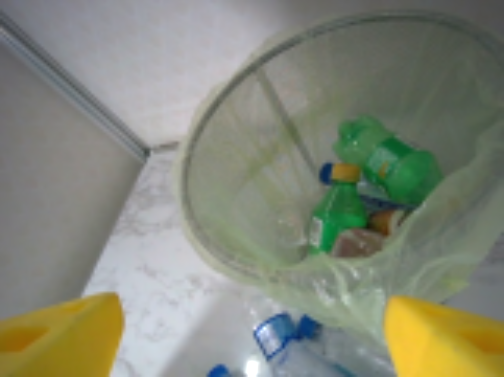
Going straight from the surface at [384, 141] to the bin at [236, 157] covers 0.160 meters.
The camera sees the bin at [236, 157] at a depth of 0.356 meters.
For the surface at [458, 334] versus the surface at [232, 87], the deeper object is the surface at [232, 87].
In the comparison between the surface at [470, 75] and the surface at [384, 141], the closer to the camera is the surface at [470, 75].
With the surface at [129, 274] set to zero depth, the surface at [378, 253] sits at -0.501 meters.
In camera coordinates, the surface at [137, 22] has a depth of 0.563 meters.
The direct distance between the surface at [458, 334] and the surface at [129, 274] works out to 0.687 meters.
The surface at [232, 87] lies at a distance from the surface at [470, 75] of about 0.214 meters.
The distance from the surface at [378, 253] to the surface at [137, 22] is 0.595 meters.
